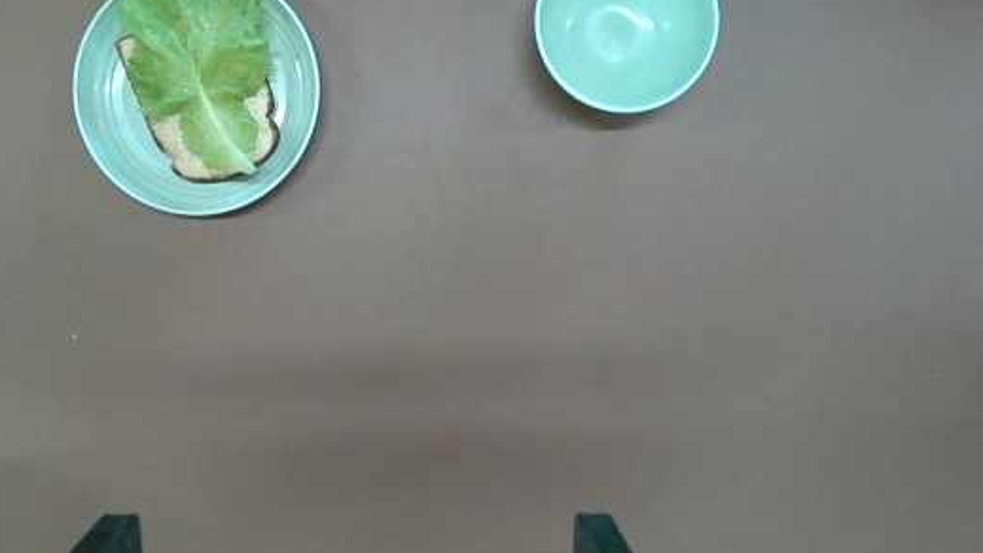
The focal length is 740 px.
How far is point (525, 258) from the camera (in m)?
0.602
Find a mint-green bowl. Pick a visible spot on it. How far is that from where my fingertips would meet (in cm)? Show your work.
Where the fingertips would meet: pixel (359, 530), depth: about 16.4 cm
Mint-green bowl: pixel (629, 6), depth: about 57.3 cm
Ahead = object depth - fingertip depth = 57.3 - 16.4 = 40.9 cm
Right of the fingertips: about 18.6 cm
Down from the fingertips: about -25.6 cm
Distance = sqrt(ahead^2 + right^2 + down^2) = sqrt(40.9^2 + 18.6^2 + (-25.6)^2) = 51.7 cm
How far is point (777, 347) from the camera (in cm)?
59.7
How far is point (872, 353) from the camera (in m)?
0.594
